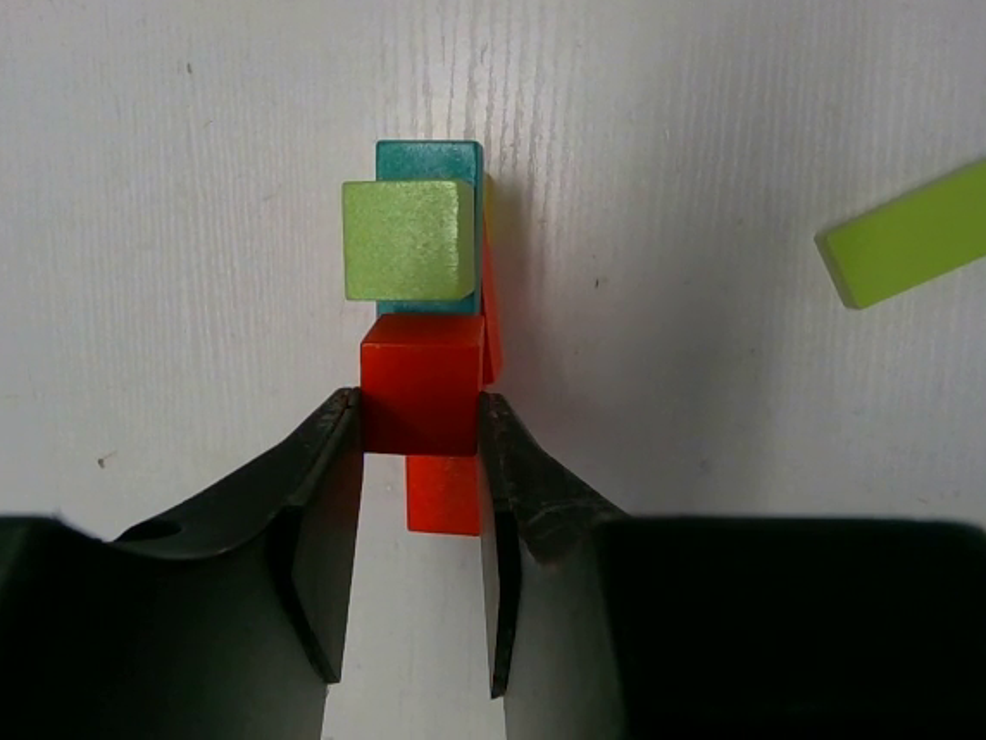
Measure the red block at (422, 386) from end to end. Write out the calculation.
Real size ~ 3.2 cm
Edge pixels: (422, 314), (422, 454)
Apparent size = 454 - 314 = 140 px
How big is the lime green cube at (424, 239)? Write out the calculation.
Real size ~ 2.8 cm
Edge pixels: (343, 239), (474, 239)
Apparent size = 474 - 343 = 131 px
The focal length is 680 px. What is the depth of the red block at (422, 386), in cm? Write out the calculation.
Depth = focal length * real size / apparent size = 680 * 3.2 / 140 = 15.5 cm
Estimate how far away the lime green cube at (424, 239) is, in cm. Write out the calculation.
Depth = focal length * real size / apparent size = 680 * 2.8 / 131 = 14.5 cm
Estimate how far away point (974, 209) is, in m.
0.188
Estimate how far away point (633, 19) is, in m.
0.206
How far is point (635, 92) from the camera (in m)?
0.209
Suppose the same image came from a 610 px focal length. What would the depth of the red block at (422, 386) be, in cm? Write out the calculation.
Depth = focal length * real size / apparent size = 610 * 3.2 / 140 = 13.9 cm
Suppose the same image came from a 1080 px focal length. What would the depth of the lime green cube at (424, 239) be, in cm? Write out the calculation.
Depth = focal length * real size / apparent size = 1080 * 2.8 / 131 = 23.1 cm
